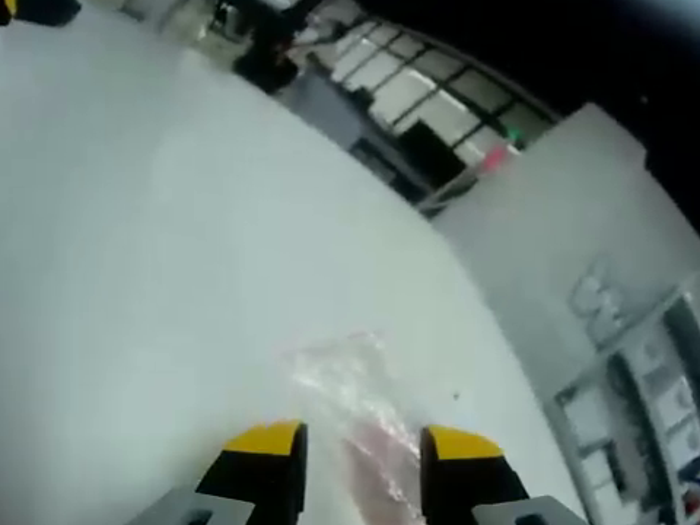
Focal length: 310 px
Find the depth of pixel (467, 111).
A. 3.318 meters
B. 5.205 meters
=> A
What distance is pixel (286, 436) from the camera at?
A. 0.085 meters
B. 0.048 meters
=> A
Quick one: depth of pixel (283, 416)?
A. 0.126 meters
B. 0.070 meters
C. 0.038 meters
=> A
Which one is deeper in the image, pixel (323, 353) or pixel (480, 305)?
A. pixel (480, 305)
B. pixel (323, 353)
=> A
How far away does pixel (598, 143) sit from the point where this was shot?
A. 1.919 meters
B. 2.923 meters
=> A
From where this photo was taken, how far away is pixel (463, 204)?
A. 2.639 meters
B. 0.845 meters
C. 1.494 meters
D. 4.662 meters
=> A
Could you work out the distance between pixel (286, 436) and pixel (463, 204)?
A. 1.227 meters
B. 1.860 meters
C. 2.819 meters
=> C
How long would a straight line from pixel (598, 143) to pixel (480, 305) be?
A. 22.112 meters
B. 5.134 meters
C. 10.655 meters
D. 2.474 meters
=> D
